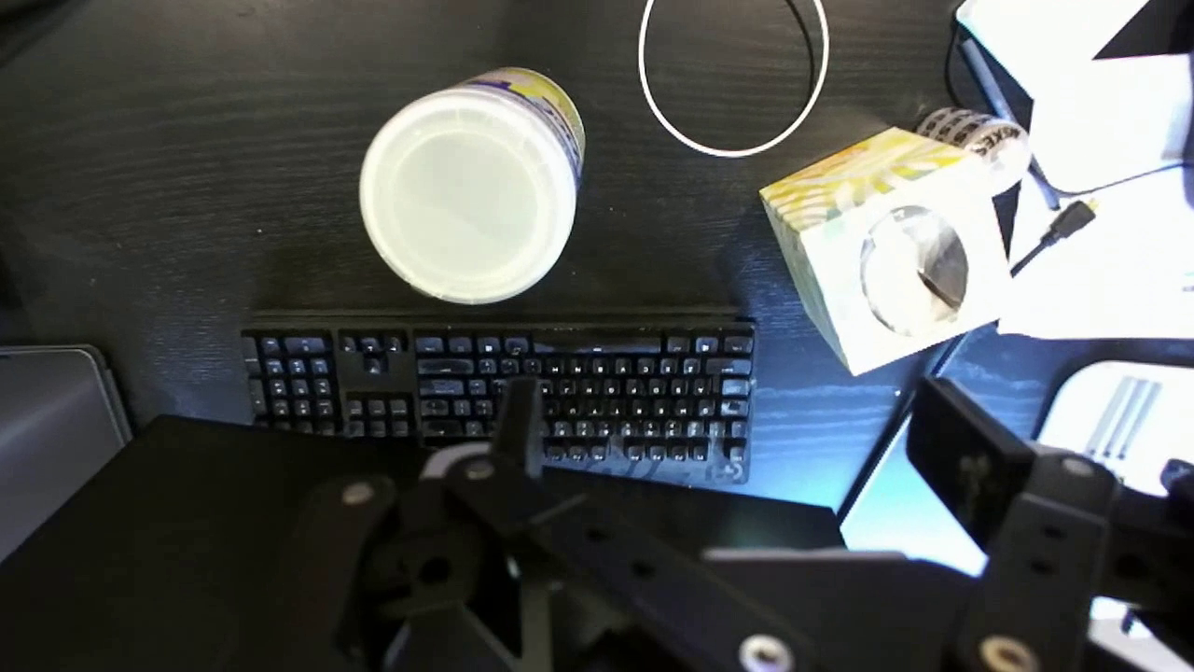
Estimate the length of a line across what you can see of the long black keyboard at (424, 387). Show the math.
True size: about 42.3 cm
Edges: (248, 379), (750, 402)
Apparent size = sqrt((750 - 248)^2 + (402 - 379)^2) = 503 px
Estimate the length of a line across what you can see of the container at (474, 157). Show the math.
True size: about 10.4 cm
Edges: (441, 90), (519, 293)
Apparent size = sqrt((519 - 441)^2 + (293 - 90)^2) = 217 px
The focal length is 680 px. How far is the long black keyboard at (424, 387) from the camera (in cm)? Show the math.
Distance = focal length * true size / apparent size = 680 * 42.3 / 503 = 57.2 cm
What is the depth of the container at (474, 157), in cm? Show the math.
Distance = focal length * true size / apparent size = 680 * 10.4 / 217 = 32.6 cm
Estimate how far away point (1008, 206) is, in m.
0.55
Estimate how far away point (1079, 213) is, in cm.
54.4
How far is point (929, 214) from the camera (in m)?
0.43
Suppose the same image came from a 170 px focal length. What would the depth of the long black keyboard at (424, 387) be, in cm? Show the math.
Distance = focal length * true size / apparent size = 170 * 42.3 / 503 = 14.3 cm
